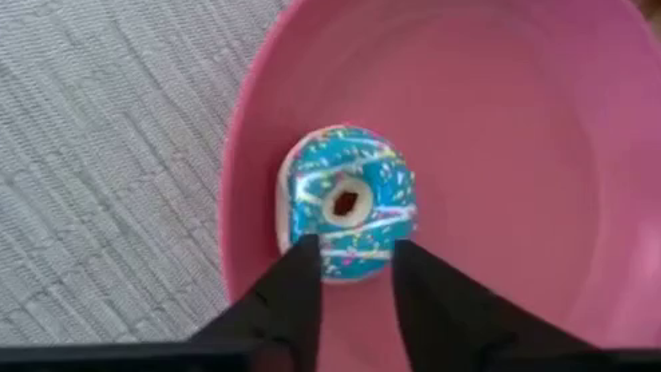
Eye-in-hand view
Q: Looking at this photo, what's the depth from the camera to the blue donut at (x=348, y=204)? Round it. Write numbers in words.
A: Fourteen centimetres
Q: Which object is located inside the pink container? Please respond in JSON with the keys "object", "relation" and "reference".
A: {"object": "blue donut", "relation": "in", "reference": "pink container"}
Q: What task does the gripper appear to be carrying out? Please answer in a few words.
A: Picking up or placing a donut.
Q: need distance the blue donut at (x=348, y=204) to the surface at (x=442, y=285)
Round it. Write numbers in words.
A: Six centimetres
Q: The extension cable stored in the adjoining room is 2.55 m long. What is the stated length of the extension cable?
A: The extension cable is 2.55 m long.
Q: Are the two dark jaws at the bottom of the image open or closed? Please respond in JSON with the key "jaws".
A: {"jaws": "open"}
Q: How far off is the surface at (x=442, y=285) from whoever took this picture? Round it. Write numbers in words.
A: Eight centimetres
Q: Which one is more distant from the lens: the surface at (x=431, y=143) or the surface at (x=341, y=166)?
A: The surface at (x=431, y=143)
